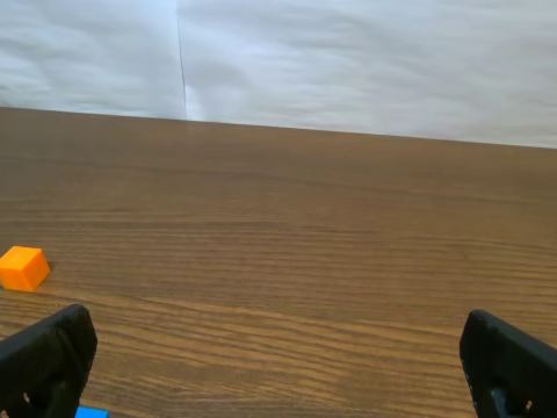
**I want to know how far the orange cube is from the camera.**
About 31.0 centimeters.

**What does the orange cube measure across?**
About 4.2 centimeters.

